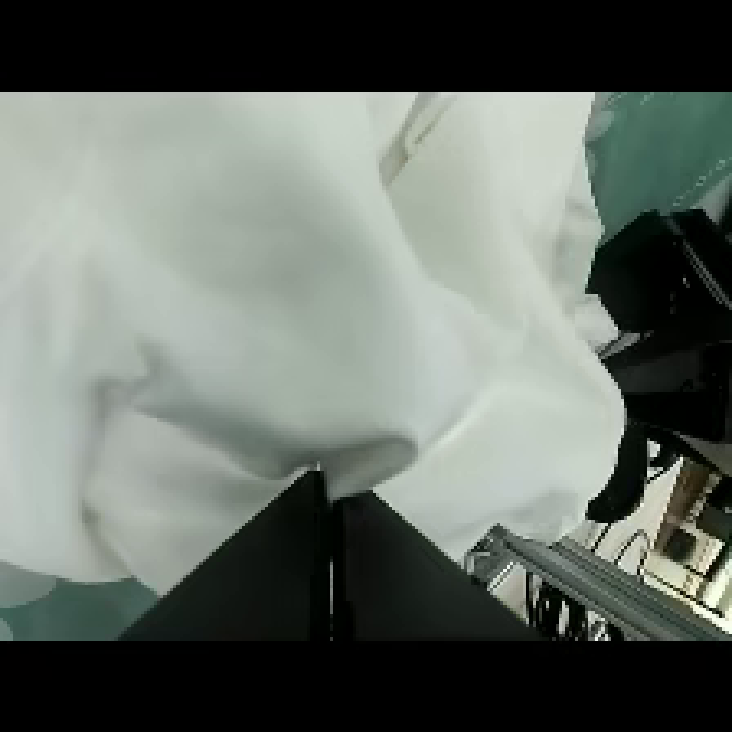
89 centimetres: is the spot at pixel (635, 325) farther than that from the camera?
No.
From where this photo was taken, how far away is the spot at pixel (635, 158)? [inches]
Roughly 18.2 inches from the viewpoint.
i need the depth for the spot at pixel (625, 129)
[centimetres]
43.1 centimetres, roughly.
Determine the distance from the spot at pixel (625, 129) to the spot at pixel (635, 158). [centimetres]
Best guess: 3.6 centimetres.
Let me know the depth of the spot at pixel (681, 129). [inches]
Approximately 19.6 inches.
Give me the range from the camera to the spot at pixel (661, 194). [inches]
Close to 20.7 inches.
